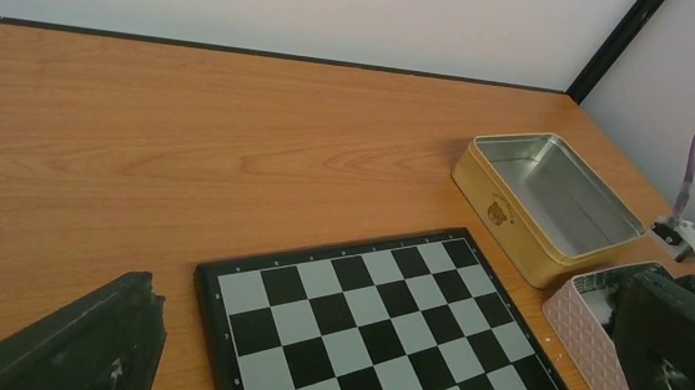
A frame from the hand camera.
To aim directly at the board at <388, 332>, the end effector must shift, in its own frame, down.
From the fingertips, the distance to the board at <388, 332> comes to 32.3 centimeters.
